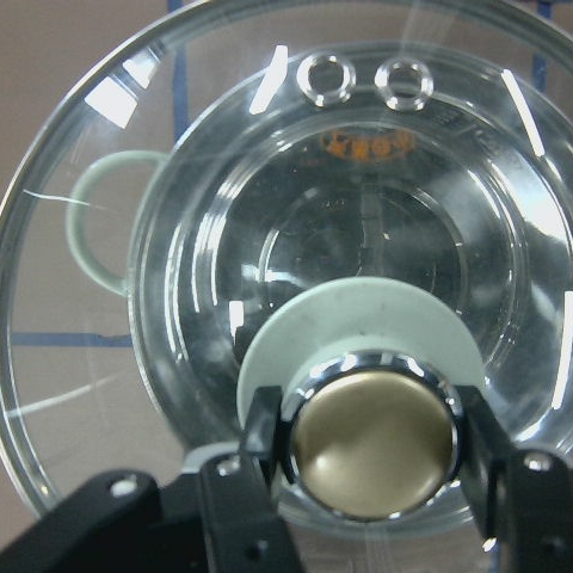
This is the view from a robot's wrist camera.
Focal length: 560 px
1. narrower than 3.6 in, the brass knob?
Options: Yes | No
Yes
2. How far does the brass knob lie from the point of view of this shot?
Options: 8.6 in | 5.1 in | 1.8 in | 3.1 in
5.1 in
